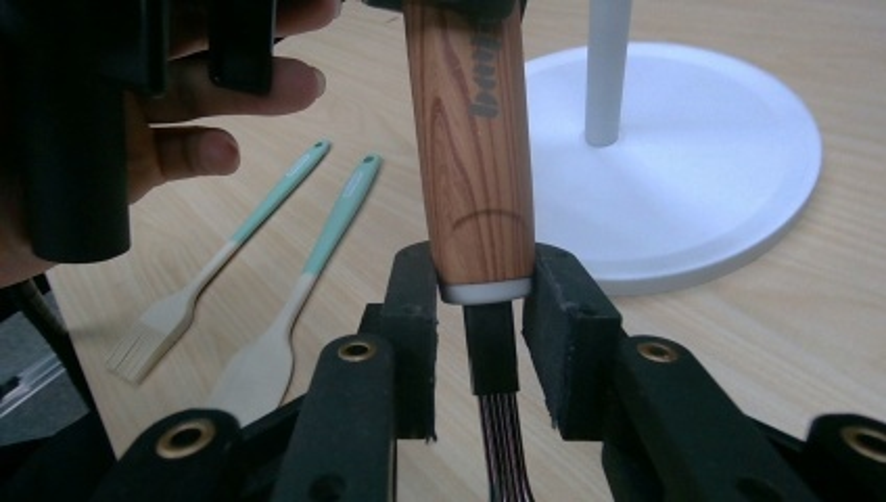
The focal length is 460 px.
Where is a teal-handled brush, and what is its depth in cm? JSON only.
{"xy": [161, 325], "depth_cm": 26.1}
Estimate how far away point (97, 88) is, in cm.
12.3
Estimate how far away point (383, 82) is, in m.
0.393
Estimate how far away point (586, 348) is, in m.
0.072
